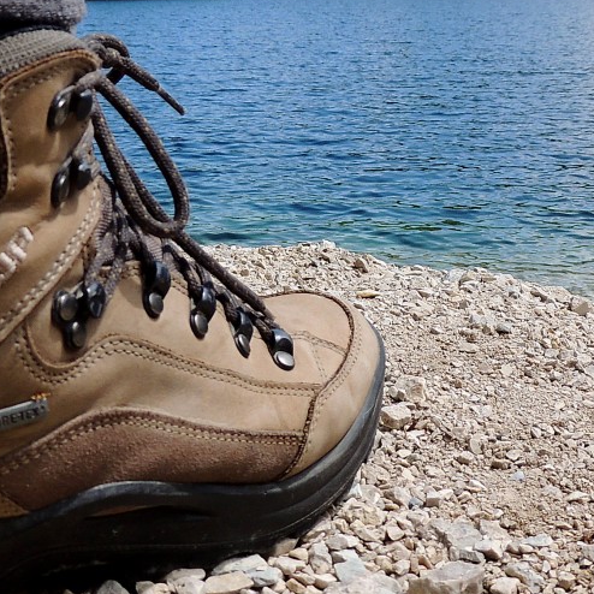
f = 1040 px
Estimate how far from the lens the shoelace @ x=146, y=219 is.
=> approx. 42.3 cm
